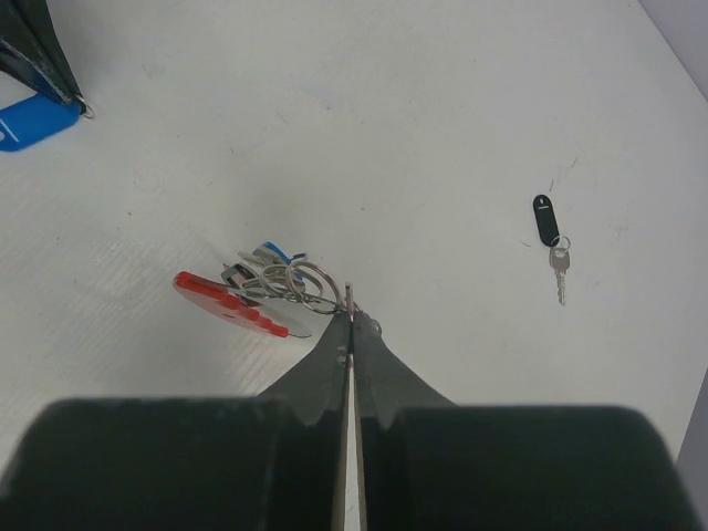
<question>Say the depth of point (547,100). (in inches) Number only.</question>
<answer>16.2</answer>
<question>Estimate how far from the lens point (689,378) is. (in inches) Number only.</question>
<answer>18.1</answer>
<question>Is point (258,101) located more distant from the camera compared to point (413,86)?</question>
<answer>no</answer>
